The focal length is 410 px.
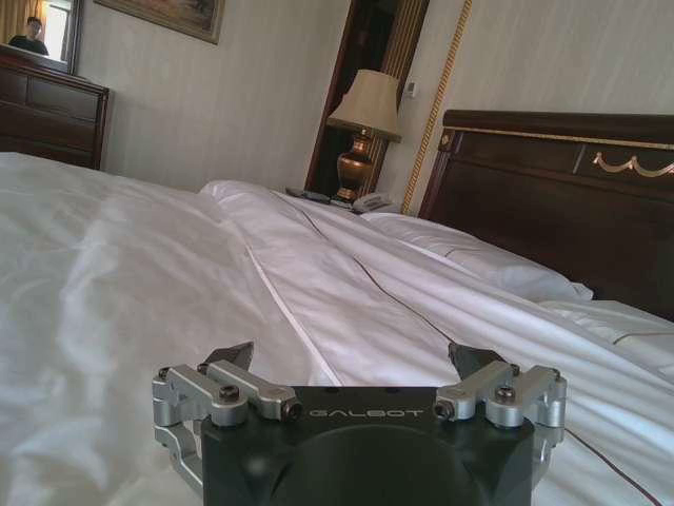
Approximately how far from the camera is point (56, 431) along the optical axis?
0.320 metres

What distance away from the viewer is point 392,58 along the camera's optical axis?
2.603m

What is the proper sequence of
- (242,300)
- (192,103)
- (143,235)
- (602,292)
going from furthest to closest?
(192,103)
(602,292)
(143,235)
(242,300)

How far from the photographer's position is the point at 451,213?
190.2 cm

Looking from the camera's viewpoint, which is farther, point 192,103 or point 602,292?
point 192,103

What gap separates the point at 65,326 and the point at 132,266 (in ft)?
0.590

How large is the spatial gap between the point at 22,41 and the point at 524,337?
3374mm

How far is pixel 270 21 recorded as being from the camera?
3162 mm

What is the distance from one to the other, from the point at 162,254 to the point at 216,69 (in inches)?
113.22

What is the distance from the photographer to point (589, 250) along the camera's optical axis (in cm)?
131.8

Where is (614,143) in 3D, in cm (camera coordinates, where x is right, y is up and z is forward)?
(88.7, 35.2, 128.6)

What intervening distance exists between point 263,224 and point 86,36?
8.919 feet

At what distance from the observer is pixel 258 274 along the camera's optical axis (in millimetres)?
758

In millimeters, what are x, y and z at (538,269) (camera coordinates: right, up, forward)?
(642, -42, 1279)

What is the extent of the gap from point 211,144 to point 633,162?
9.337 feet

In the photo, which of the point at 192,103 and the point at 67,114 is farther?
the point at 192,103

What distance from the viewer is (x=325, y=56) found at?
11.183 ft

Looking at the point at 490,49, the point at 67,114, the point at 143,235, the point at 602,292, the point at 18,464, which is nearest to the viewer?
the point at 18,464

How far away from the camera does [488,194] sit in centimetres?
172.0

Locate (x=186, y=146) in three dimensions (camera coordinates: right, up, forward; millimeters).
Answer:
(-1139, 860, 3219)

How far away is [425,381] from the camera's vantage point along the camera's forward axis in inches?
17.57

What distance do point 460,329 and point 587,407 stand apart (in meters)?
0.187

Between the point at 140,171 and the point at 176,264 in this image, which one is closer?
the point at 176,264
